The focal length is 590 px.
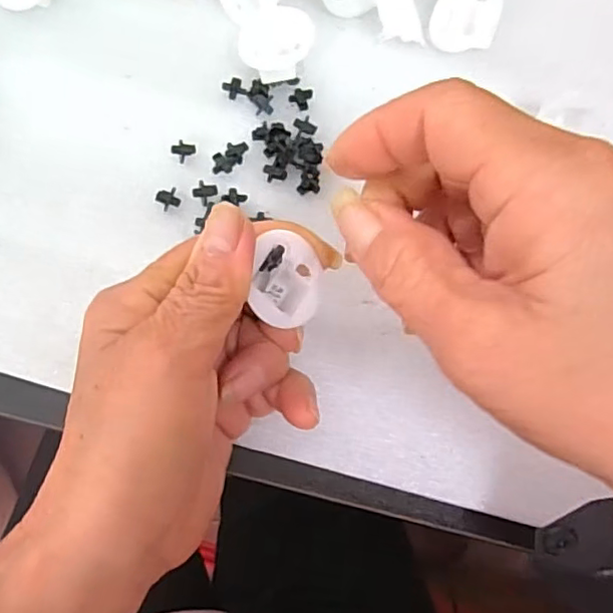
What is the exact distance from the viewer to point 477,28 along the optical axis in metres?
0.30

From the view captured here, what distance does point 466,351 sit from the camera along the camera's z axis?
0.495 feet

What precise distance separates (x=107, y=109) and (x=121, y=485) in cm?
18.1

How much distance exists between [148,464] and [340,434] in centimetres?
9.9

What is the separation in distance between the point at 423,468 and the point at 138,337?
13.0 cm

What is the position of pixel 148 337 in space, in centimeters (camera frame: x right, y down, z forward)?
(-4.7, 0.9, 17.1)

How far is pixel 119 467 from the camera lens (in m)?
0.16

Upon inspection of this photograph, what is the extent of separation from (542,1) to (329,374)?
0.720 ft

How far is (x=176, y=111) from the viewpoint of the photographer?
273mm

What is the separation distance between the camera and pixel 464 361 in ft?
0.50

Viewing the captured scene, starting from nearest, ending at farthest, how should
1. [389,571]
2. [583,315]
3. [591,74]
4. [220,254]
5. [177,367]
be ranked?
1. [583,315]
2. [177,367]
3. [220,254]
4. [591,74]
5. [389,571]

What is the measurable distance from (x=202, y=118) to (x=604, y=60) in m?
0.20

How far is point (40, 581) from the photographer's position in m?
0.16

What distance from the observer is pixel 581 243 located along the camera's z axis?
140mm

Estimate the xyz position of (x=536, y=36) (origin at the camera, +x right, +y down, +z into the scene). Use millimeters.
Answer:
(110, -130, 311)

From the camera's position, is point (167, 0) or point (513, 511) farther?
point (167, 0)

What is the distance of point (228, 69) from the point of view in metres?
0.28

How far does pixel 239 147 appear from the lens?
0.27 meters

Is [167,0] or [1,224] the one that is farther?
[167,0]

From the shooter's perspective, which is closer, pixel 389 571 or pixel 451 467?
pixel 451 467

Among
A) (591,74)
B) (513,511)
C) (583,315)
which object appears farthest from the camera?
(591,74)

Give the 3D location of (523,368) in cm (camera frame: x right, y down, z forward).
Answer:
(5.1, 1.5, 14.6)

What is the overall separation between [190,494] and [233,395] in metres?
0.04
